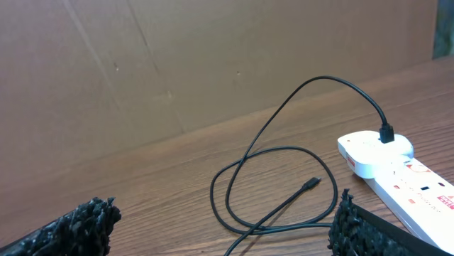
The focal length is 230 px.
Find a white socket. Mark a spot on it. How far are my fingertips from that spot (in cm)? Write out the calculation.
Where the fingertips would meet: at (224, 211), depth ≈ 9.5 cm
White socket: at (397, 171), depth ≈ 27.7 cm
Forward = object depth - fingertip depth = 27.7 - 9.5 = 18.2 cm
Right of the fingertips ≈ 21.0 cm
Down from the fingertips ≈ 1.9 cm
Total distance = sqrt(forward^2 + right^2 + down^2) = sqrt(18.2^2 + 21.0^2 + 1.9^2) = 27.9 cm
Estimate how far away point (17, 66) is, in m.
0.589
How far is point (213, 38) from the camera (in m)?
0.556
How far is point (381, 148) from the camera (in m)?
0.280
